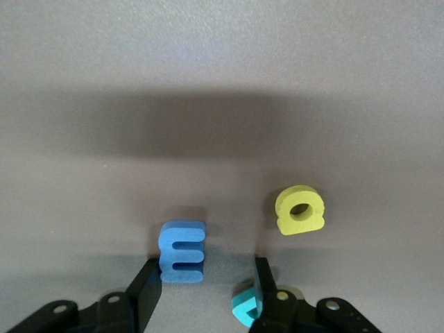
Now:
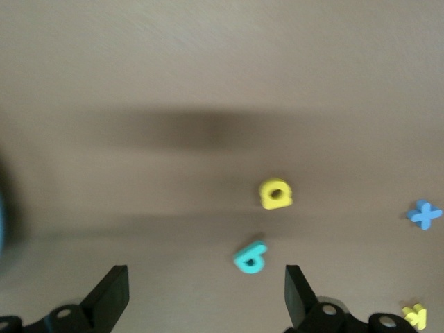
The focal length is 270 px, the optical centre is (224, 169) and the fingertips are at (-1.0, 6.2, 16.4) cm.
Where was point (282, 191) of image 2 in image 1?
[310, 206]
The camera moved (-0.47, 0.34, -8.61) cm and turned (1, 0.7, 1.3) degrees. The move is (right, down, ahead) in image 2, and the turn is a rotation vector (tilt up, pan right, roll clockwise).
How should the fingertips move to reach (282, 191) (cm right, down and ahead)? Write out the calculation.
In image 1: (310, 206)
Lens distortion: small
With the camera's turn undone = (310, 206) rotated by (-1, -0.7, -1.3) degrees = (307, 209)
Parallax in x = 307 - 282 = 25 px
Pixels from centre = 307 - 224 = 83 px
Depth = (focal length * move right - pixels from centre * move ahead) / parallax = (270 * (-0.47) - 83 * (-8.61)) / 25 = (-126.9 - (-714.63)) / 25 = 587.73 / 25 = 23.5 cm
Right of the camera = (x - centre x) * depth / focal length = (282 - 224) * 23.5 / 270 = 5.0 cm
Down from the camera = (y - centre y) * depth / focal length = (191 - 169) * 23.5 / 270 = 1.9 cm
Offset = (right, down, depth) - fingertips = (5.0, 1.9, 23.5) - (-1.0, 6.2, 16.4) = (6.0, -4.3, 7.1) cm
Between the fingers? no
